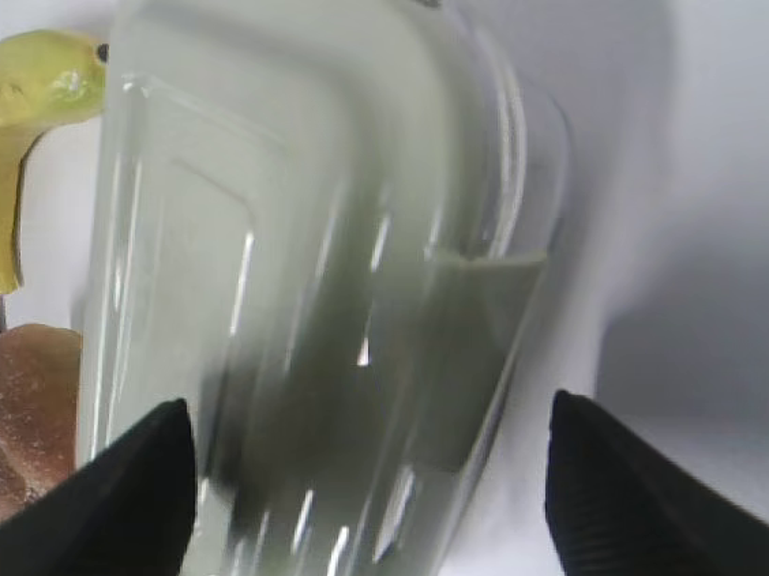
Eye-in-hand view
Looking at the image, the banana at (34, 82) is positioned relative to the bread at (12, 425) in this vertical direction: up.
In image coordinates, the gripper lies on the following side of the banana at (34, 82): right.
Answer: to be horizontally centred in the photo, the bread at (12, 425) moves right.
